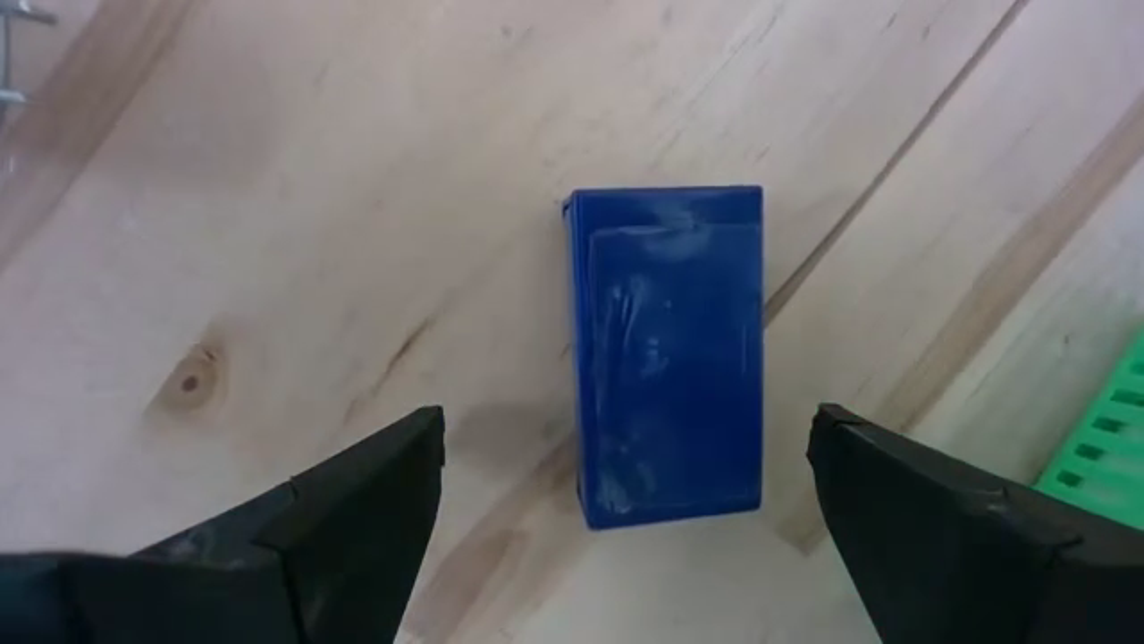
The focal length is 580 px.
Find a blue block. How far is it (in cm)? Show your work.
Pixel: (665, 242)
Edges: (663, 190), (671, 519)
Apparent size = √((671 − 663)² + (519 − 190)²) = 329 px
Physical size ≈ 6.0 cm
Depth = focal length × physical size / apparent size = 580 × 6.0 / 329 = 10.6 cm
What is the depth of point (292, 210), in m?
0.104
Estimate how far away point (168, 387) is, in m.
0.106
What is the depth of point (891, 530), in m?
0.082
